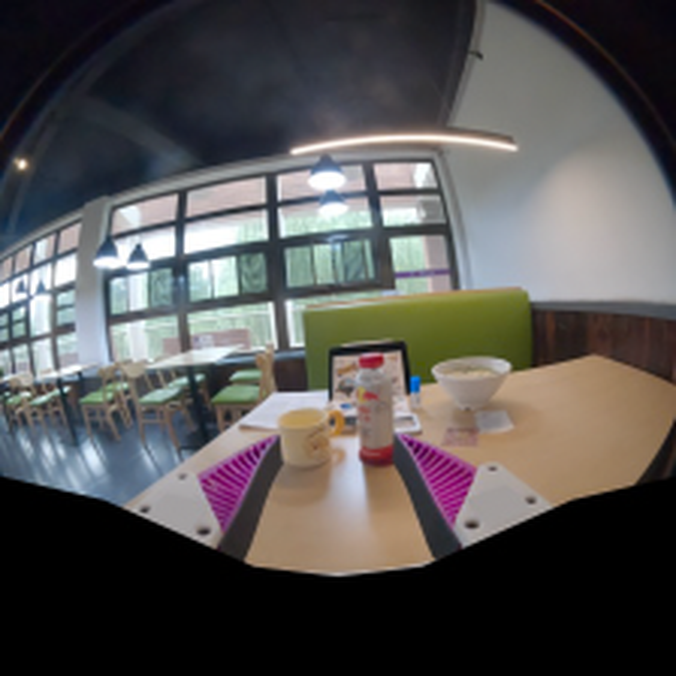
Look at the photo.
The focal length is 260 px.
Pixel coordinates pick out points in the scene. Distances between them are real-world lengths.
<question>Checking: how far is point (167, 363) from point (194, 309)?</question>
<answer>1.31 metres</answer>
<question>Tell me: point (354, 182) or point (167, 363), which is nearer the camera?</question>
<answer>point (167, 363)</answer>
<question>Which is farther from the spot the photo was taken from, point (188, 430) or point (372, 267)?</question>
<answer>point (372, 267)</answer>
<question>Range to point (417, 233)?</question>
<answer>3.05 metres</answer>
<question>If I'm looking through this camera, how far away is point (155, 454)?</question>
<answer>1.95 metres</answer>
<question>what depth is point (194, 309) at</question>
<answer>3.20 metres</answer>
<question>Find the real distance, not the image one, between point (372, 267) and point (354, 182).</question>
<answer>1.16 metres</answer>
